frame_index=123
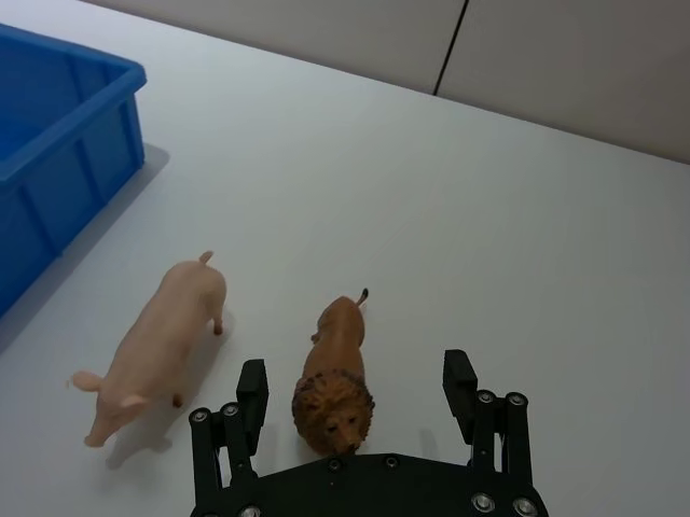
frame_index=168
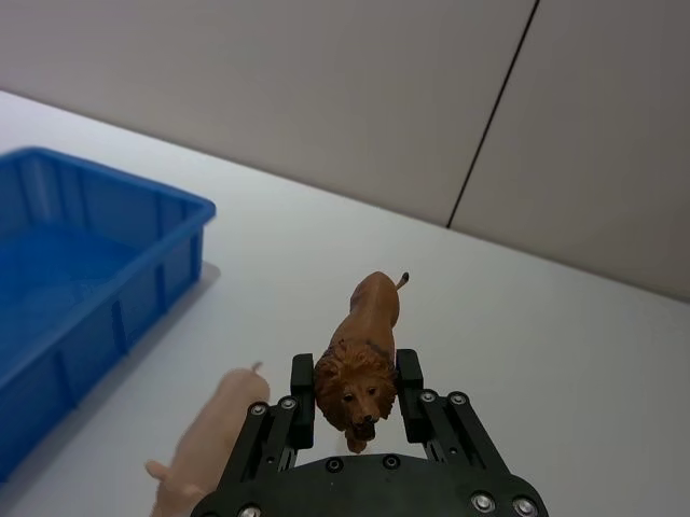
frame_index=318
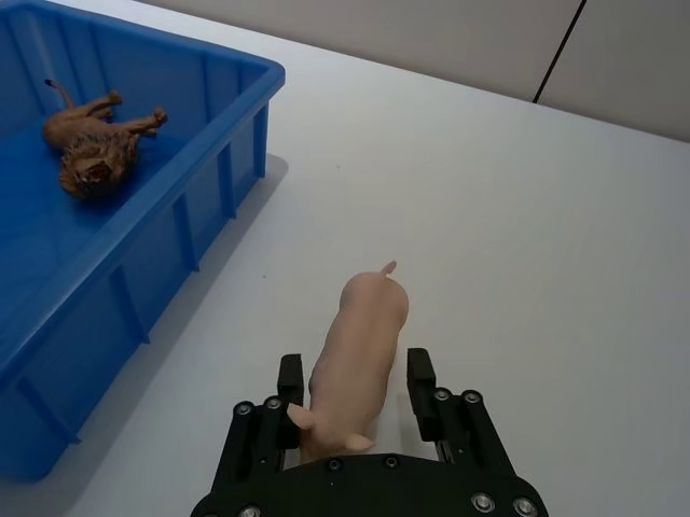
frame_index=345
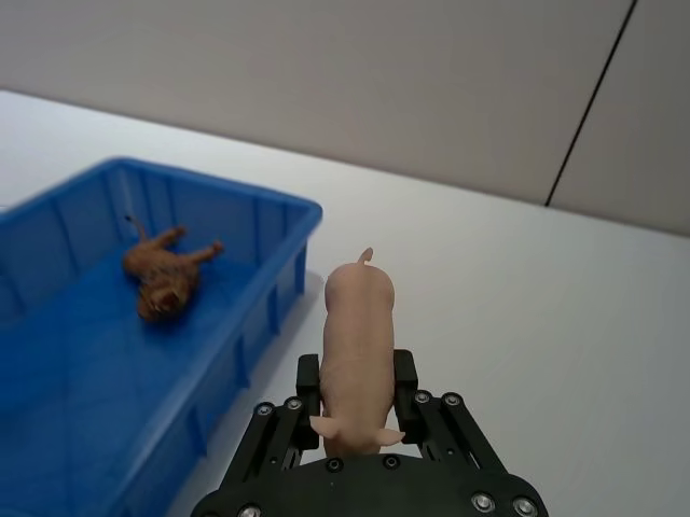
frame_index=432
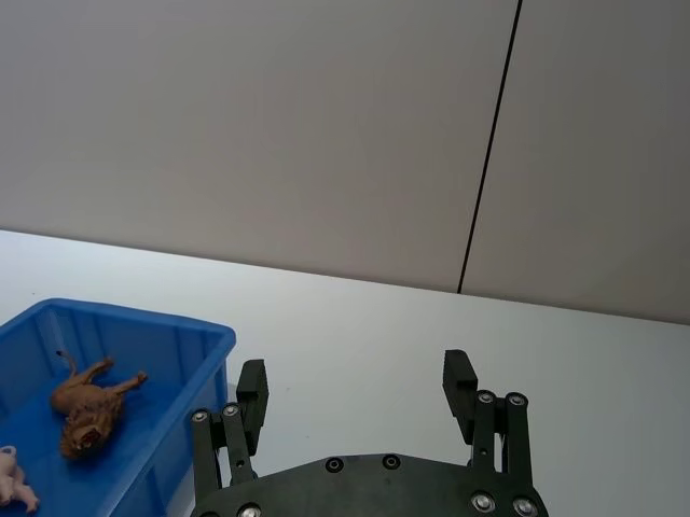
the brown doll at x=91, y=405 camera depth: 0.31 m
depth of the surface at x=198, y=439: 0.13 m
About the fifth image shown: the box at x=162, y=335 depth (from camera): 0.35 m
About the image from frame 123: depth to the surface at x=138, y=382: 0.17 m
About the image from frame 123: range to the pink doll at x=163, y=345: 0.18 m
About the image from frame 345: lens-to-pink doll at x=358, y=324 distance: 0.16 m
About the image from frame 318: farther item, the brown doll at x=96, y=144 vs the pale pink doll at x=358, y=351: the brown doll
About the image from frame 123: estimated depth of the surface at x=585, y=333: 0.28 m
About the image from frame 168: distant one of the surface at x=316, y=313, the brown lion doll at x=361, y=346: the surface at x=316, y=313
